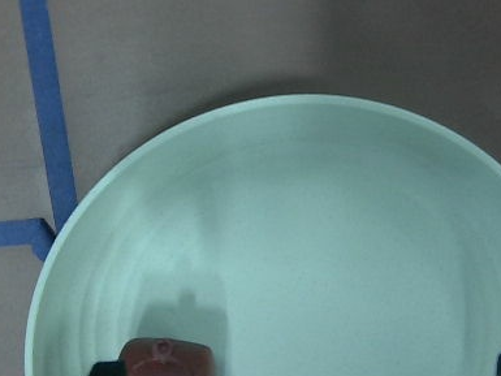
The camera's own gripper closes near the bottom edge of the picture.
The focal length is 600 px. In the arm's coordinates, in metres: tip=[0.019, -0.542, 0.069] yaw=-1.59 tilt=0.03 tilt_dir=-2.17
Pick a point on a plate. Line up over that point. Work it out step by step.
Plate: at (355, 259)
Spot straight below the gripper: (289, 284)
Gap right in the image ≈ 0.025 m
Gap up in the image ≈ 0.009 m
Image right, in the arm's axes = (cos(yaw), sin(yaw)) = (cos(-1.59), sin(-1.59)) = (-0.019, -1.000)
Image up, in the arm's axes = (-sin(yaw), cos(yaw)) = (1.000, -0.019)
Move = gap right × image right + gap up × image up = 0.025 × (-0.019, -1.000) + 0.009 × (1.000, -0.019) = (0.009, -0.025) m
New position = tip + move = (0.019, -0.542) + (0.009, -0.025) = (0.028, -0.567) m
Length of the move = √(0.009² + (-0.025)²) = 0.027 m
Lined up already (within 0.02 m)? 0.027 ≥ 0.02, so no
